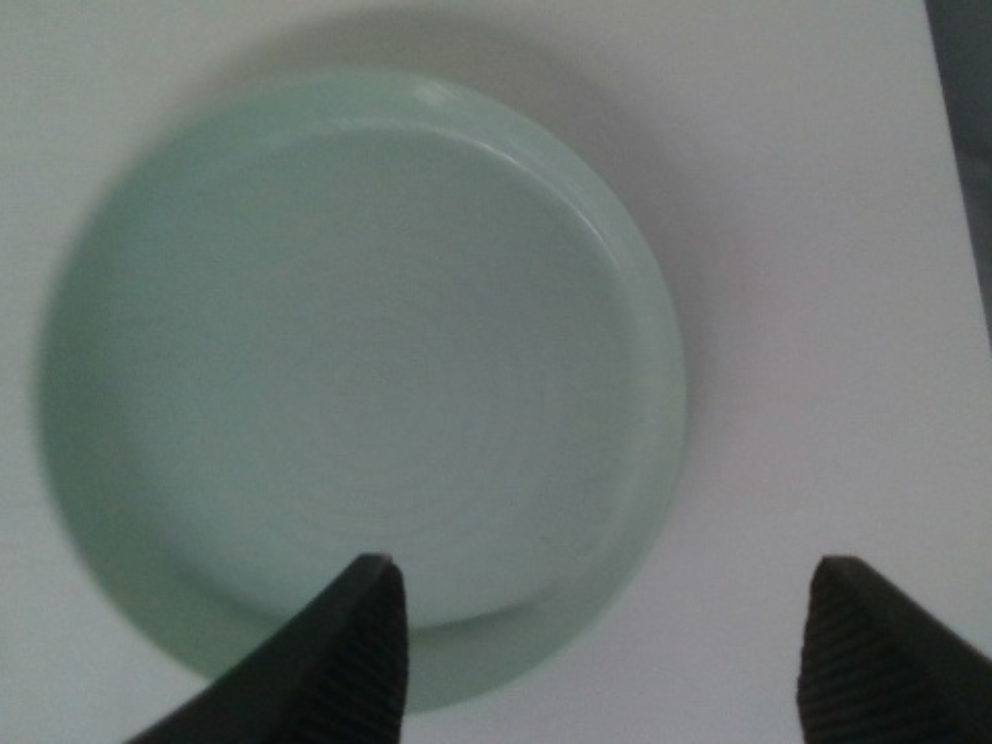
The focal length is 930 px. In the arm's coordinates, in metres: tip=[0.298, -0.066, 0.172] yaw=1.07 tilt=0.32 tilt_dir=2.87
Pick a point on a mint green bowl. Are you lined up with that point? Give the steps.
Mint green bowl: at (362, 350)
Going straight down, the gripper lands at: (618, 452)
Gap right in the image ~ -0.076 m
Gap up in the image ~ 0.031 m
Image right, in the arm's axes = (cos(yaw), sin(yaw)) = (cos(1.07), sin(1.07)) = (0.480, 0.877)
Image up, in the arm's axes = (-sin(yaw), cos(yaw)) = (-0.877, 0.480)
Move = gap right * image right + gap up * image up = -0.076 * (0.480, 0.877) + 0.031 * (-0.877, 0.480) = (-0.064, -0.052) m
Target = tip + move = (0.298, -0.066) + (-0.064, -0.052) = (0.234, -0.118) m
Length of the move = sqrt((-0.064)**2 + (-0.052)**2) = 0.082 m
Lined up (within 0.02 m)? 0.082 >= 0.02, so no
